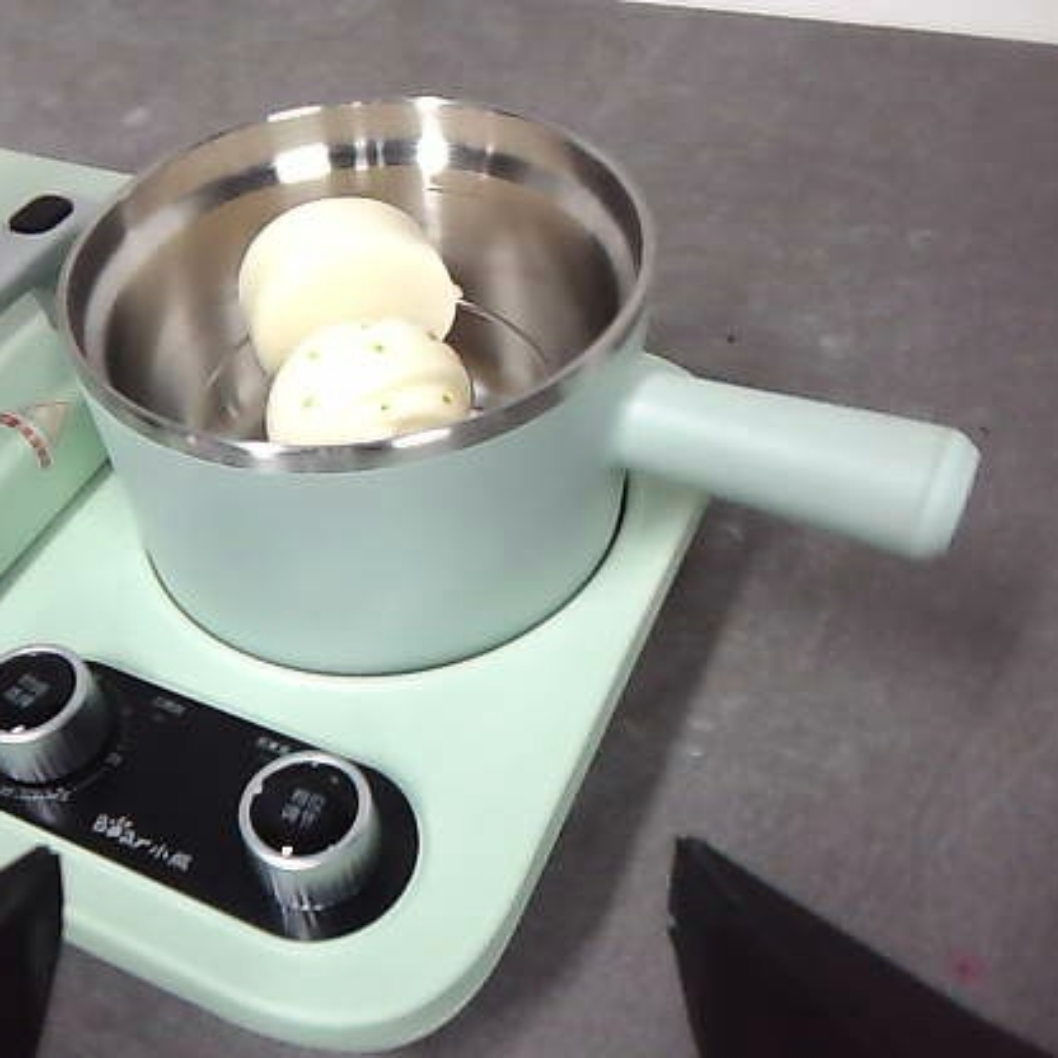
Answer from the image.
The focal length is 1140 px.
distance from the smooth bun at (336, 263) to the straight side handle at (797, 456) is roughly 14.1 cm
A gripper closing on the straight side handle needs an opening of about 2.8 cm.
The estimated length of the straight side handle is 7.9 cm.
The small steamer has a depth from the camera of 27.4 cm.
